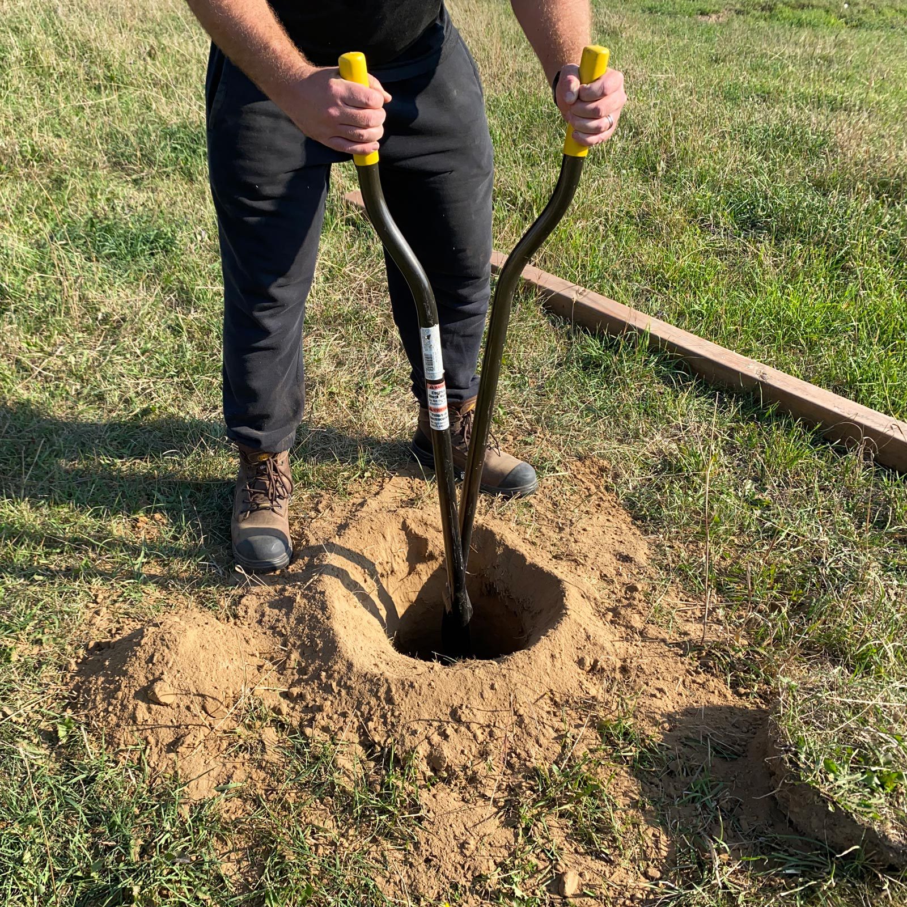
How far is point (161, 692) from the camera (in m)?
2.08
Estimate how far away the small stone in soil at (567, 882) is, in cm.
179.6
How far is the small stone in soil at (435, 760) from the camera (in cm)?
198.5
